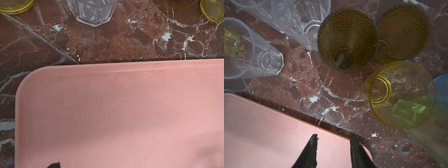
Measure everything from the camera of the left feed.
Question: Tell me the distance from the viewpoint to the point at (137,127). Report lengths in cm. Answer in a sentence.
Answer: From the viewpoint of this photo, the point at (137,127) is 24.2 cm away.

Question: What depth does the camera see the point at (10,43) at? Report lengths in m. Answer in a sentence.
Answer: The z-distance from the camera to the point at (10,43) is 0.248 m.

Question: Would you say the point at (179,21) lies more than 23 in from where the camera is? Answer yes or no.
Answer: no

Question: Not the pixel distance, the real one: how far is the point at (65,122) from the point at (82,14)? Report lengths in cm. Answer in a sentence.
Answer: Measured point to point, the point at (65,122) and the point at (82,14) are 13.4 cm apart.

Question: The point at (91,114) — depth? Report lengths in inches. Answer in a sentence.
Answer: The point at (91,114) lies at roughly 9.4 in from the camera.

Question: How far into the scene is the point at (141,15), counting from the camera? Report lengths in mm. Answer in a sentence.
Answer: The point at (141,15) is at a depth of 293 mm.

